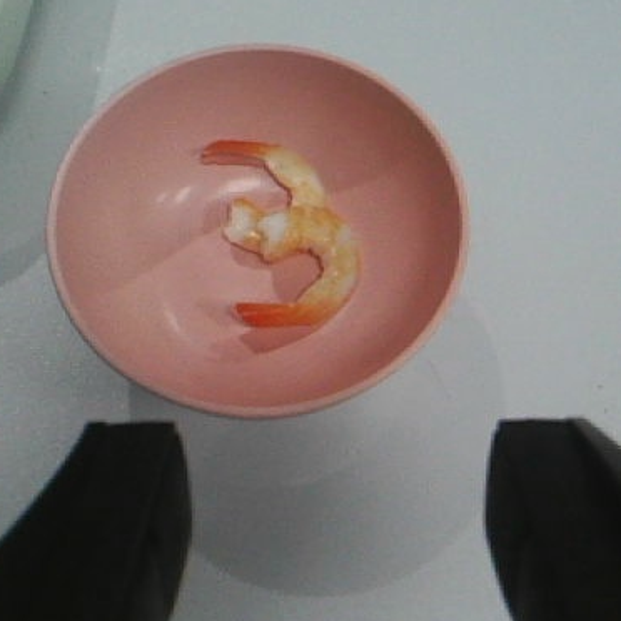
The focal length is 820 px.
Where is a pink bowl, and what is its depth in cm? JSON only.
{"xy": [151, 279], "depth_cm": 30.7}
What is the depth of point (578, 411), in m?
0.306
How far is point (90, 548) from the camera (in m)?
0.088
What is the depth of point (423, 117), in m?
0.289
